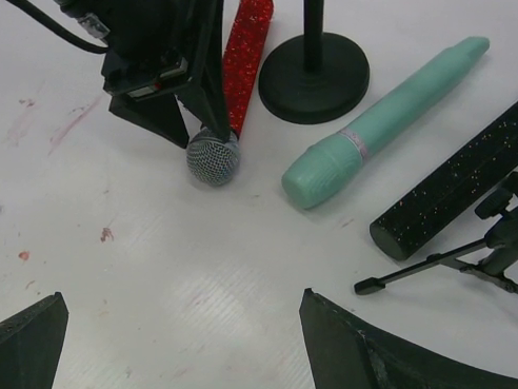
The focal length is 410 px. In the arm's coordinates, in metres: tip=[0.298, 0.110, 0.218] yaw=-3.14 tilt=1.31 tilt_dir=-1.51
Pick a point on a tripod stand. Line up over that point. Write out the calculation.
Tripod stand: pixel (509, 238)
Going straight down, the gripper lands at: (248, 377)
Offset right in the image ≈ 0.168 m
Offset up in the image ≈ 0.061 m
Image right, in the arm's axes = (cos(yaw), sin(yaw)) = (cos(-3.14), sin(-3.14)) = (-1.000, -0.002)
Image up, in the arm's axes = (-sin(yaw), cos(yaw)) = (0.002, -1.000)
Move = offset right * image right + offset up * image up = 0.168 * (-1.000, -0.002) + 0.061 * (0.002, -1.000) = (-0.168, -0.061) m
New position = tip + move = (0.298, 0.110) + (-0.168, -0.061) = (0.130, 0.049) m
Distance to move = sqrt((-0.168)^2 + (-0.061)^2) = 0.179 m
Lined up to begin with (within 0.02 m)? 0.179 >= 0.02, so no
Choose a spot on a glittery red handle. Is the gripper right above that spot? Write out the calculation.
Glittery red handle: pixel (242, 57)
Going straight down, the gripper lands at: (248, 377)
Offset right in the image ≈ 0.015 m
Offset up in the image ≈ 0.308 m
Image right, in the arm's axes = (cos(yaw), sin(yaw)) = (cos(-3.14), sin(-3.14)) = (-1.000, -0.002)
Image up, in the arm's axes = (-sin(yaw), cos(yaw)) = (0.002, -1.000)
Move = offset right * image right + offset up * image up = 0.015 * (-1.000, -0.002) + 0.308 * (0.002, -1.000) = (-0.014, -0.308) m
New position = tip + move = (0.298, 0.110) + (-0.014, -0.308) = (0.284, -0.198) m
Distance to move = sqrt((-0.014)^2 + (-0.308)^2) = 0.308 m
Lined up (within 0.02 m)? 0.308 >= 0.02, so no
